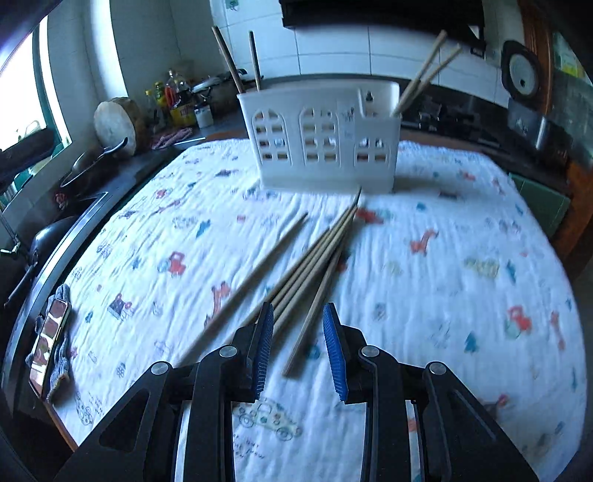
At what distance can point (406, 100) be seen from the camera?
188 millimetres

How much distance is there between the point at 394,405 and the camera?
0.050 metres

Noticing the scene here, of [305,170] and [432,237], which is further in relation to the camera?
[305,170]

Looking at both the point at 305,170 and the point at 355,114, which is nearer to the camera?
the point at 355,114

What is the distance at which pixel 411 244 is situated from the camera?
0.216 metres

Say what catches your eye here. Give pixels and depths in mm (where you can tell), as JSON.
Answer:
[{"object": "rag", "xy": [60, 365]}, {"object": "white slotted utensil holder", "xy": [322, 139], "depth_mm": 243}, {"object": "white printed cloth", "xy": [445, 260], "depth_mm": 196}]

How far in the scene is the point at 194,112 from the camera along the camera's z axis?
736 millimetres

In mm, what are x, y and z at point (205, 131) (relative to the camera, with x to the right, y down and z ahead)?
(-325, -440, 698)

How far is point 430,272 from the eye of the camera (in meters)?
0.190

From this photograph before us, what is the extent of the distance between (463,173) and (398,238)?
251mm

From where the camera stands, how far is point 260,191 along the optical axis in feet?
1.051

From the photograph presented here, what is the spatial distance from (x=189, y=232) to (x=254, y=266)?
119mm

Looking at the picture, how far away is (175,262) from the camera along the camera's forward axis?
9.51 inches

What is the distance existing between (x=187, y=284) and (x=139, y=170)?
1.997 feet

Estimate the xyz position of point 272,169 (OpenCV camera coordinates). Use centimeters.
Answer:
(-3.1, -11.2, 29.4)

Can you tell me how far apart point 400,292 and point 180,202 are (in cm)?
34.4

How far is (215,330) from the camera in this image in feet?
0.590

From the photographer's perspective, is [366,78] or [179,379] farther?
[366,78]
